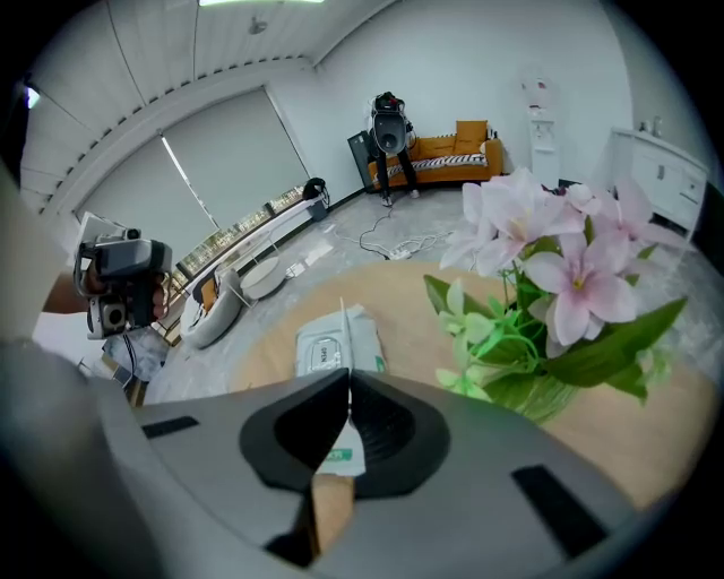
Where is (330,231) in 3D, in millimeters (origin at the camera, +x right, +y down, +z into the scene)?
(-268, -758, 2148)

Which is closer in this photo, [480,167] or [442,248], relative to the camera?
[442,248]

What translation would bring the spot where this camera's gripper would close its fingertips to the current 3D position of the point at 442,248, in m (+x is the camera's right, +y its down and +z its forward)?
(0.612, -0.325, 0.925)

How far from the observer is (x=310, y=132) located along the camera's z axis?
2246 mm

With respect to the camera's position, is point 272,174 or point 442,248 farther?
point 272,174

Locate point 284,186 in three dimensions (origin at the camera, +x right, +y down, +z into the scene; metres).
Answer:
(-1.123, -1.739, 2.506)

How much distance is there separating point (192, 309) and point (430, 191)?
10.538 feet

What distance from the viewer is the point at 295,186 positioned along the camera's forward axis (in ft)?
8.61

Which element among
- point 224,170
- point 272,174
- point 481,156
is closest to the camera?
point 481,156

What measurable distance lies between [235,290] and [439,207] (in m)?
2.14

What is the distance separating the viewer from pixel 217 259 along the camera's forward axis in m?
2.27

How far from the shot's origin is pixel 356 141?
2282 mm

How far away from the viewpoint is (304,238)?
7.815 ft

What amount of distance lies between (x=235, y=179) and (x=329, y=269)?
87.83 inches

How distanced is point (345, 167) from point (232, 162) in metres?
1.98

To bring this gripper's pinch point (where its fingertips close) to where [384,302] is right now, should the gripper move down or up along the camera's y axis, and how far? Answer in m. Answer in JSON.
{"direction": "up", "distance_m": 0.030}

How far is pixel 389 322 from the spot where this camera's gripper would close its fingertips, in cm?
16.0

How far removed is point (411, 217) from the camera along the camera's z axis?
155.1cm

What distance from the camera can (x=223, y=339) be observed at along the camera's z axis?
126.5 centimetres

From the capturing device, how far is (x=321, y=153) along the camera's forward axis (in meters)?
2.51

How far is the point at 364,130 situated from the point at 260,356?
3.21m

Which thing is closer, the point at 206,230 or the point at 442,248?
the point at 442,248

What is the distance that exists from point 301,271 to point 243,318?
27.01 inches

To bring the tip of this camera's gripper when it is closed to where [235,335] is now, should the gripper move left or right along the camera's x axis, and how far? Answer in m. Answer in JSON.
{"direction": "left", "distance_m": 0.956}

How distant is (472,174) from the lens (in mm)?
1351

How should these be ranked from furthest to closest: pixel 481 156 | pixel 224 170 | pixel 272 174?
pixel 272 174
pixel 224 170
pixel 481 156

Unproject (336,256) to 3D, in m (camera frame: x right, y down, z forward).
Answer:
(-0.138, -0.306, 1.550)
